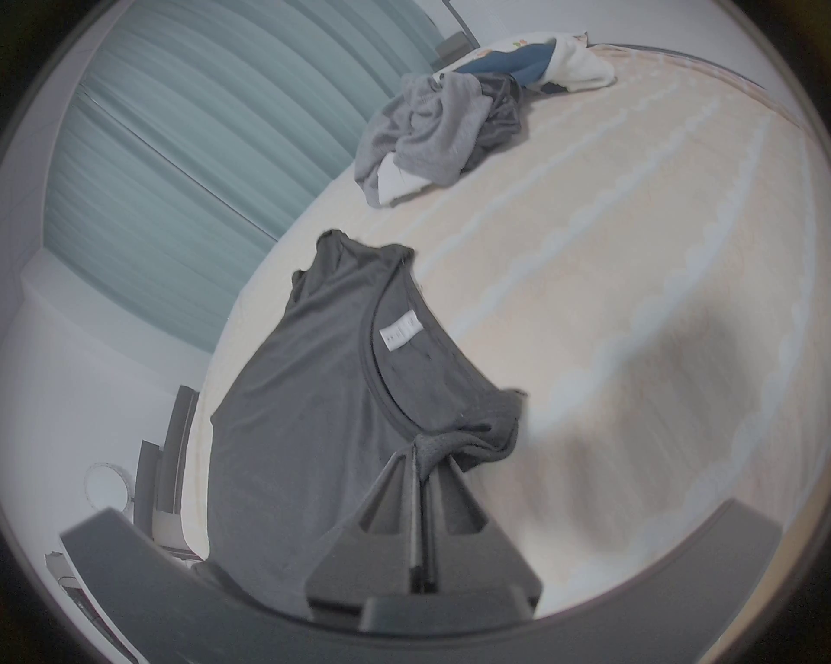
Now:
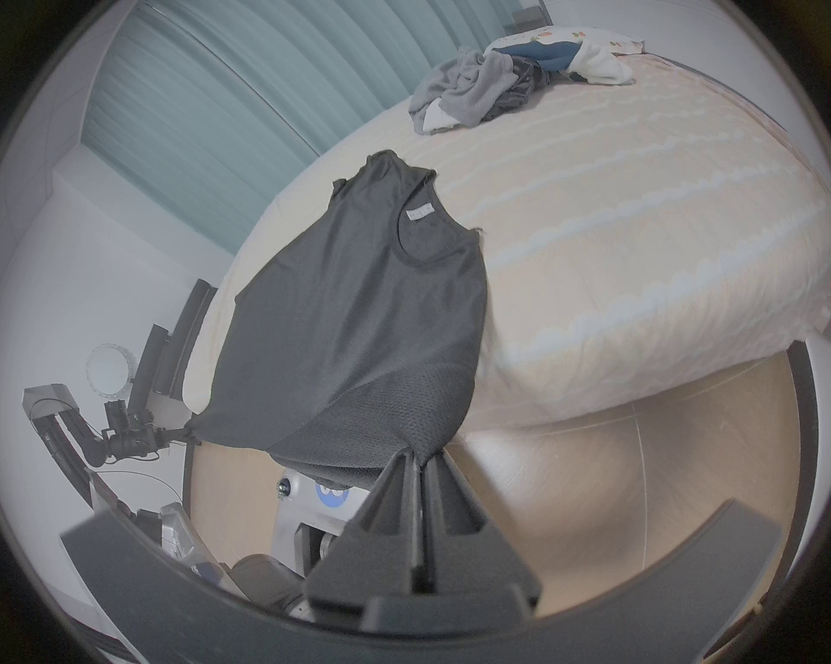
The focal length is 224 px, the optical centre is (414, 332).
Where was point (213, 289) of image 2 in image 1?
[196, 395]
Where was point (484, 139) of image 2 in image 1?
[484, 203]
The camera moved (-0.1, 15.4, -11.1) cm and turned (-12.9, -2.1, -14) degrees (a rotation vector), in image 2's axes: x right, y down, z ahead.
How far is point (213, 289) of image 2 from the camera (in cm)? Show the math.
Match in image 1: (196, 395)
Lens distortion: too large to triangulate
Depth by eye ~ 181.5 cm
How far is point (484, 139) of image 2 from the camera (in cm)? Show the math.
Match in image 1: (484, 203)
Lens distortion: too large to triangulate
Depth by eye ~ 27.0 cm
